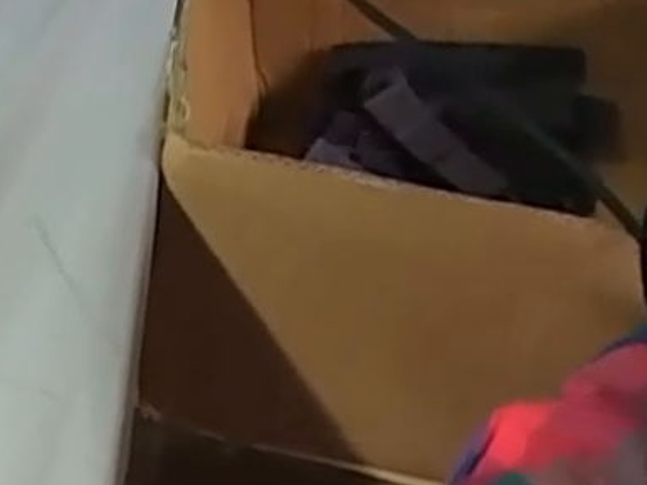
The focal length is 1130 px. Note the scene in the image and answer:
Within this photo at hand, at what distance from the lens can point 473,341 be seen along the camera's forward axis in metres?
0.560

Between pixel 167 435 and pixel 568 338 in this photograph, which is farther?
pixel 167 435

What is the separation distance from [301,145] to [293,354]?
19.02 inches

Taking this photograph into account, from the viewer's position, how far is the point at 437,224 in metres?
0.502

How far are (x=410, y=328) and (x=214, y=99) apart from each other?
48.1cm

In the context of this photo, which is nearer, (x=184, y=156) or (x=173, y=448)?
(x=184, y=156)

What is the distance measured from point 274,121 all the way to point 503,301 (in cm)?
55.8

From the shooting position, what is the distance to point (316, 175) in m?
0.497

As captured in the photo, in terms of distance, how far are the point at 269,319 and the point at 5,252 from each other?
148 mm

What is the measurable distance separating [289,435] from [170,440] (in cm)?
6.8

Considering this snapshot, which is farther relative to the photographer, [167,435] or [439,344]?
[167,435]

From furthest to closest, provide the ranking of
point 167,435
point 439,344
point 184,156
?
point 167,435, point 439,344, point 184,156

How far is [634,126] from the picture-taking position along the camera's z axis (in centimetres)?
108.0

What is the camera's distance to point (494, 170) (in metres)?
0.973

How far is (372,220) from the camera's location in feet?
1.660

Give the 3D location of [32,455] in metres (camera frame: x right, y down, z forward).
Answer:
(-0.109, 0.081, 0.421)

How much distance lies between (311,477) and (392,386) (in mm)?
89

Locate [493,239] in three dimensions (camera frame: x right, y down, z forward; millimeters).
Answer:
(72, -2, 504)

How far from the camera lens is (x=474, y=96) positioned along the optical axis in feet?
3.406

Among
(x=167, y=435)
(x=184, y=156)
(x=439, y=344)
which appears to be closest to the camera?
(x=184, y=156)

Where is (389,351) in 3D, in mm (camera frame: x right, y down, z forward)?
(31, 53, 572)

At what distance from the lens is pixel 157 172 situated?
511 mm

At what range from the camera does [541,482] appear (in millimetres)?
324
